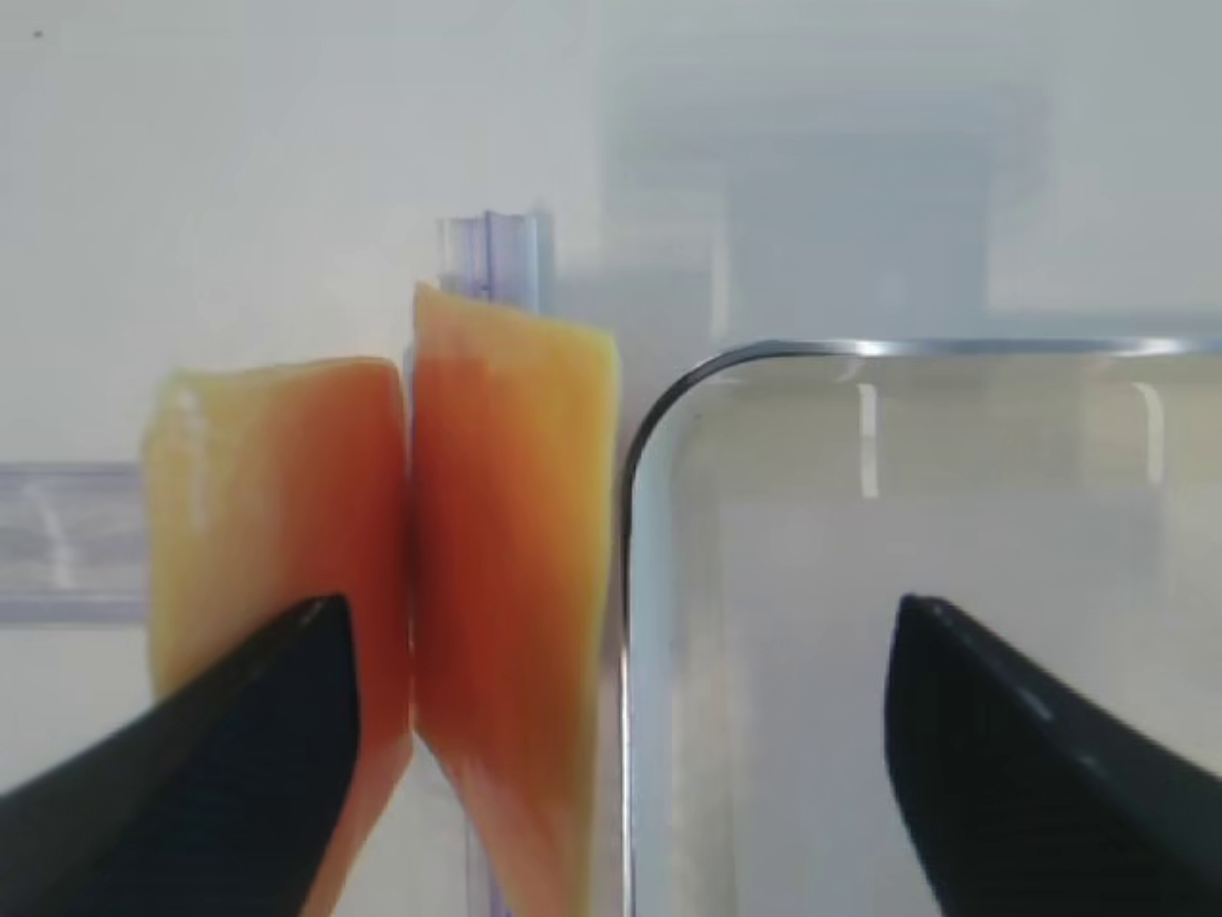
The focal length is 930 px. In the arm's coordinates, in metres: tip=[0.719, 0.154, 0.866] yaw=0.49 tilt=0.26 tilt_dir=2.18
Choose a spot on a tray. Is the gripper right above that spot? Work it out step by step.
Tray: pixel (659, 409)
Where the gripper would land: (621, 633)
Offset right in the image ≈ 0.007 m
Offset up in the image ≈ 0.021 m
Image right, in the arm's axes = (cos(yaw), sin(yaw)) = (cos(0.49), sin(0.49)) = (0.882, 0.471)
Image up, in the arm's axes = (-sin(yaw), cos(yaw)) = (-0.471, 0.882)
Move = offset right × image right + offset up × image up = 0.007 × (0.882, 0.471) + 0.021 × (-0.471, 0.882) = (-0.004, 0.022) m
New position = tip + move = (0.719, 0.154) + (-0.004, 0.022) = (0.715, 0.176) m
Distance to move = √((-0.004)² + 0.022²) = 0.022 m
Lined up (within 0.02 m)? 0.022 ≥ 0.02, so no
